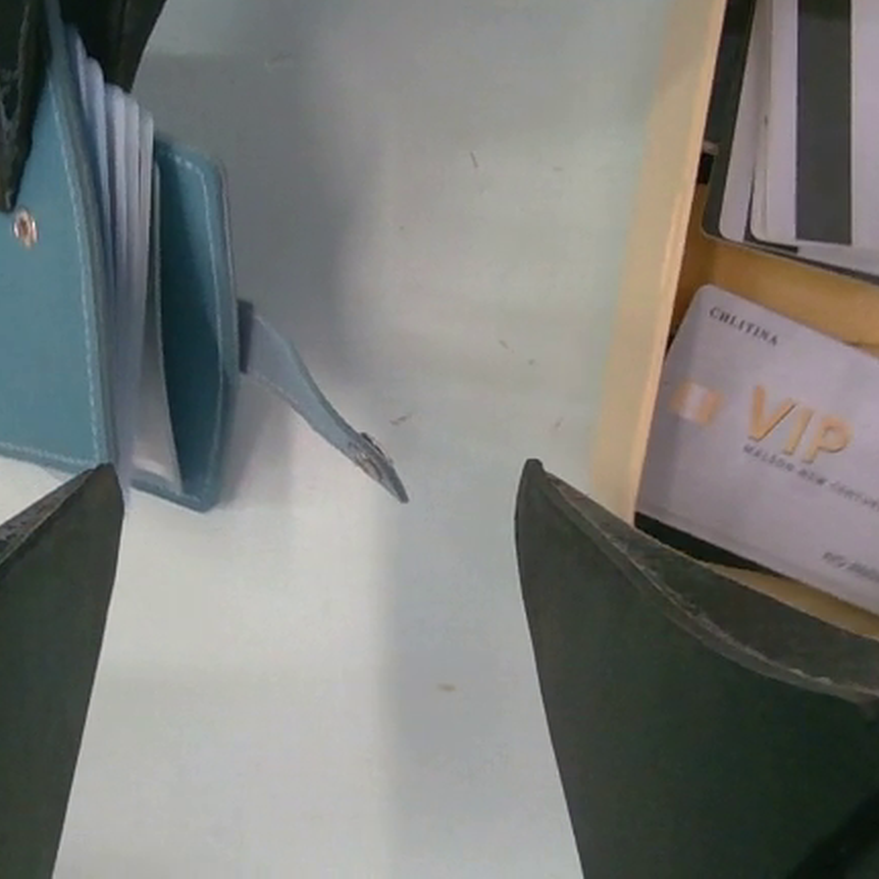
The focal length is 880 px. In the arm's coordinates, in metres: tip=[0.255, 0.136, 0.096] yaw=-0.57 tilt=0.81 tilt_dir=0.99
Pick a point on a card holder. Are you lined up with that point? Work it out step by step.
Card holder: pixel (25, 306)
Going straight down, the gripper lands at: (314, 426)
Gap right in the image ≈ -0.060 m
Gap up in the image ≈ 0.031 m
Image right, in the arm's axes = (cos(yaw), sin(yaw)) = (cos(-0.57), sin(-0.57)) = (0.842, -0.540)
Image up, in the arm's axes = (-sin(yaw), cos(yaw)) = (0.540, 0.842)
Move = gap right · image right + gap up · image up = -0.060 · (0.842, -0.540) + 0.031 · (0.540, 0.842) = (-0.034, 0.059) m
Target = tip + move = (0.255, 0.136) + (-0.034, 0.059) = (0.221, 0.195) m
Distance to move = √((-0.034)² + 0.059²) = 0.068 m
Lined up (within 0.02 m)? 0.068 ≥ 0.02, so no
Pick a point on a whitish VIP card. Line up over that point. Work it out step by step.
Whitish VIP card: pixel (822, 459)
Going straight down, the gripper lands at: (314, 426)
Gap right in the image ≈ 0.124 m
Gap up in the image ≈ -0.006 m
Image right, in the arm's axes = (cos(yaw), sin(yaw)) = (cos(-0.57), sin(-0.57)) = (0.842, -0.540)
Image up, in the arm's axes = (-sin(yaw), cos(yaw)) = (0.540, 0.842)
Move = gap right · image right + gap up · image up = 0.124 · (0.842, -0.540) + (-0.006) · (0.540, 0.842) = (0.101, -0.072) m
Target = tip + move = (0.255, 0.136) + (0.101, -0.072) = (0.356, 0.064) m
Distance to move = √(0.101² + (-0.072)²) = 0.124 m
Lined up to begin with (within 0.02 m)? 0.124 ≥ 0.02, so no
